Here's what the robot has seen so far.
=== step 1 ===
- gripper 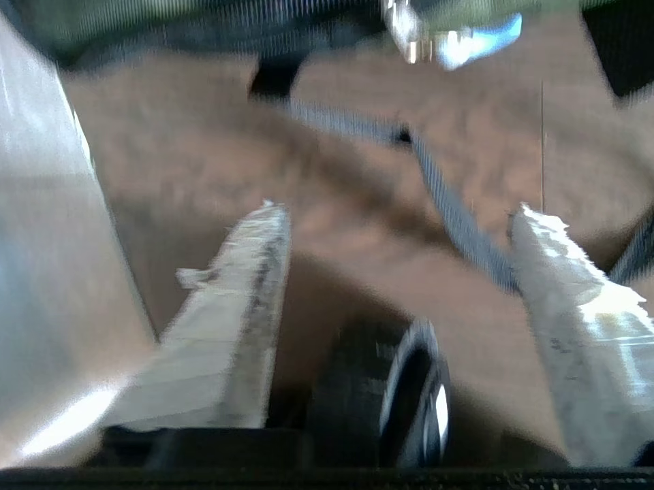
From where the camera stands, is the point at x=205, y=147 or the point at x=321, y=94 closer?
The point at x=321, y=94
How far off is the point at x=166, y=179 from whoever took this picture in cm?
Around 45.9 cm
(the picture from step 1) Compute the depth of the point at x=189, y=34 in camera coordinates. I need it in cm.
Around 17.9 cm
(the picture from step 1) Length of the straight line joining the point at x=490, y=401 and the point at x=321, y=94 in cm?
Around 28.9 cm
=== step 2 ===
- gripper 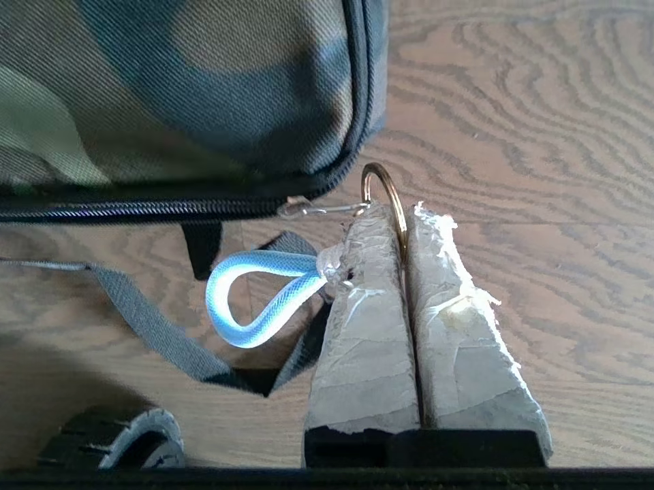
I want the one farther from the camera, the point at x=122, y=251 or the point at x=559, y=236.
The point at x=122, y=251
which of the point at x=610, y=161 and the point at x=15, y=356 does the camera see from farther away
The point at x=15, y=356
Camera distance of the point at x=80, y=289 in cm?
Around 40.5 cm
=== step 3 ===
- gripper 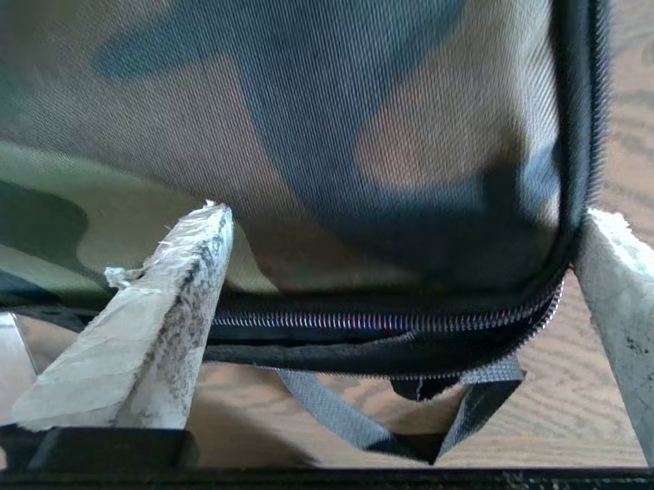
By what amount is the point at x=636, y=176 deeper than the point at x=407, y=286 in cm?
Around 10.6 cm
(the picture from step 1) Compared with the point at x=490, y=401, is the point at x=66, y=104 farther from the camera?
Yep
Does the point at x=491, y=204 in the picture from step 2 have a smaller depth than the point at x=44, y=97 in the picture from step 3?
Nope
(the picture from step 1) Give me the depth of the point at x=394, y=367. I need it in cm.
Around 28.8 cm
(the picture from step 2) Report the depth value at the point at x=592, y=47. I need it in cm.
Around 27.3 cm
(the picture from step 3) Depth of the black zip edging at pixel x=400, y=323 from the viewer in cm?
Around 13.9 cm
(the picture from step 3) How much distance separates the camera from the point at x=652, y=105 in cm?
Around 23.5 cm
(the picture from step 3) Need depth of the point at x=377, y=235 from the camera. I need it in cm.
Around 14.0 cm
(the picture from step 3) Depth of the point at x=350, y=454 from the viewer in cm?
Around 39.7 cm
